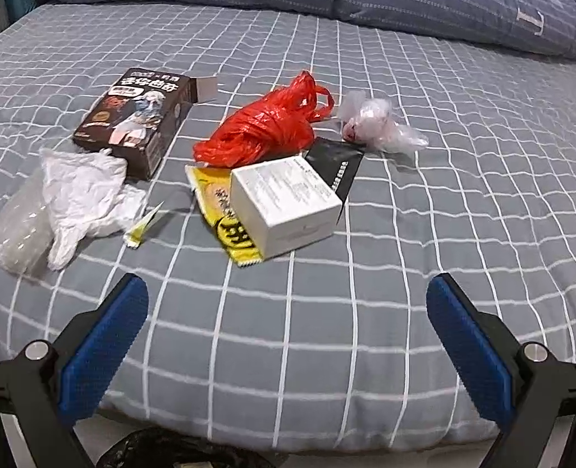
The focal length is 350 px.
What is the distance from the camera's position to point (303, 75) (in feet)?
1.141

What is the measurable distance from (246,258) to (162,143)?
0.551 ft

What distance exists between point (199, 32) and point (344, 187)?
1.695 feet

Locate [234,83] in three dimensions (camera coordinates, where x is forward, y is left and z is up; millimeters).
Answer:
(465, 78, 217)

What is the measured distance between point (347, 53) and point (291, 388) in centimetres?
60.7

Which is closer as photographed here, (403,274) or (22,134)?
(403,274)

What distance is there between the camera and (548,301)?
271 millimetres

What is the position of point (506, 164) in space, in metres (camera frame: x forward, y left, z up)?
(0.400, -0.301, 0.085)

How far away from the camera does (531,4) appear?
0.631m

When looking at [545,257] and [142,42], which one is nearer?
[545,257]

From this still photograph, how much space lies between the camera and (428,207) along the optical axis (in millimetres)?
342

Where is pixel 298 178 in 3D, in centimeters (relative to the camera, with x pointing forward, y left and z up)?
(29.0, -0.9, 4.7)

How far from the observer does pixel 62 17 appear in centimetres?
68.1

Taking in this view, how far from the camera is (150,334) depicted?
23.3 centimetres

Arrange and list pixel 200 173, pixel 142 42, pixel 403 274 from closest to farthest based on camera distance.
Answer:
pixel 403 274, pixel 200 173, pixel 142 42

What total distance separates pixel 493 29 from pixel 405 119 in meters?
0.596

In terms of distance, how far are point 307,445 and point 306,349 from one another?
8.4cm

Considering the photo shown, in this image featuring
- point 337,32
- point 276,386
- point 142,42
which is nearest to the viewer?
point 276,386

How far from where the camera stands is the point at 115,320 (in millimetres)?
89

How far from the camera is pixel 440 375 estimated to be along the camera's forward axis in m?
0.236

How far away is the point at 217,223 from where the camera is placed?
0.954 feet

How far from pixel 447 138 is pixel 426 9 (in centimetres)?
49.2

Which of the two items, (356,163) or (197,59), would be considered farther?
(197,59)
